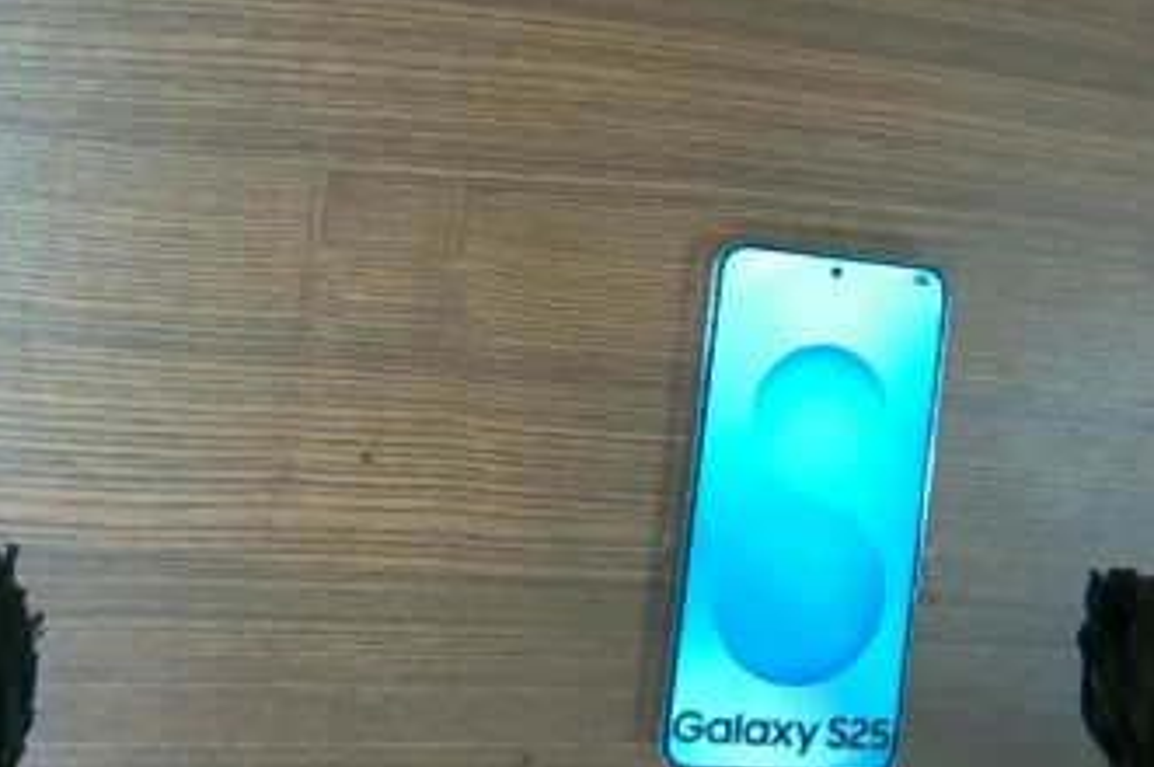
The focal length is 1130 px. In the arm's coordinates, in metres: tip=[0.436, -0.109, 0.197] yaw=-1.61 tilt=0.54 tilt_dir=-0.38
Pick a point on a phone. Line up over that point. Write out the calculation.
Phone: at (831, 325)
Spot straight below the gripper: (419, 391)
Gap right in the image ≈ 0.114 m
Gap up in the image ≈ 0.018 m
Image right, in the arm's axes = (cos(yaw), sin(yaw)) = (cos(-1.61), sin(-1.61)) = (-0.039, -0.999)
Image up, in the arm's axes = (-sin(yaw), cos(yaw)) = (0.999, -0.039)
Move = gap right · image right + gap up · image up = 0.114 · (-0.039, -0.999) + 0.018 · (0.999, -0.039) = (0.014, -0.115) m
Target = tip + move = (0.436, -0.109) + (0.014, -0.115) = (0.450, -0.224) m
Length of the move = √(0.014² + (-0.115)²) = 0.116 m
Lined up already (within 0.02 m)? 0.116 ≥ 0.02, so no
